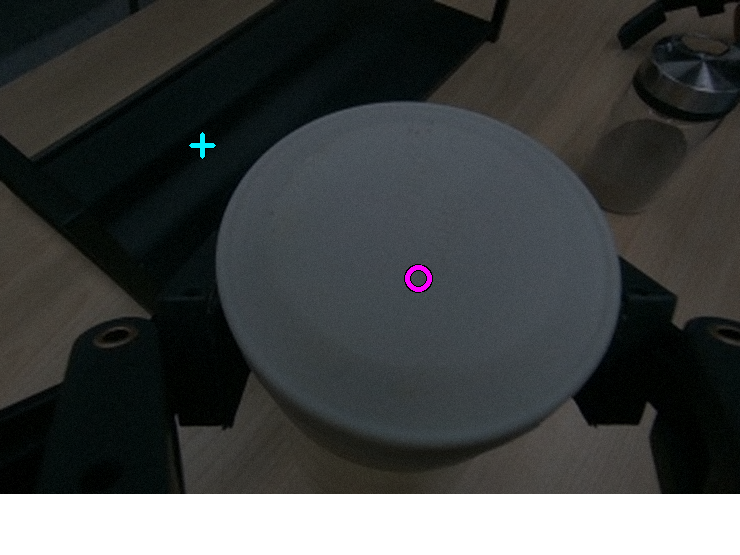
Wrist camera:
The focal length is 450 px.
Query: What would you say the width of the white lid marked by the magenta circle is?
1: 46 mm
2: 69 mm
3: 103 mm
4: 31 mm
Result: 2
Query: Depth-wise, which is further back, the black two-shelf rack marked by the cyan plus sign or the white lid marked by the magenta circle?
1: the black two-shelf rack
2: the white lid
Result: 1
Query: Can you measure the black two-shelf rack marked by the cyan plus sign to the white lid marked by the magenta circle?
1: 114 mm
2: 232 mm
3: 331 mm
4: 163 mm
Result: 3
